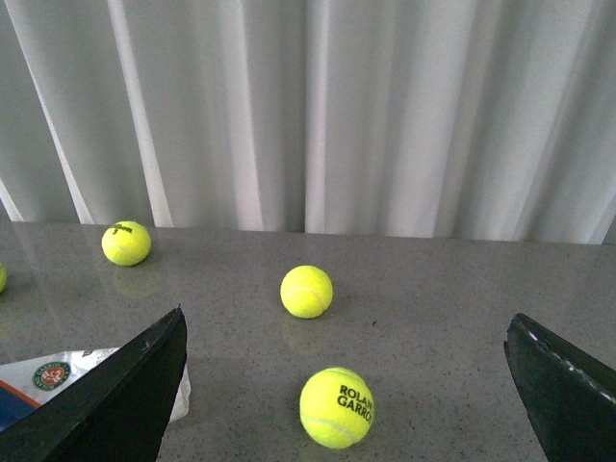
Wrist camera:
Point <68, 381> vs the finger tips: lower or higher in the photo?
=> Lower.
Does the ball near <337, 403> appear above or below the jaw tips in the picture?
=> Below.
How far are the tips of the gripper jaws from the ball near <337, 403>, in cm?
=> 25.3 cm.
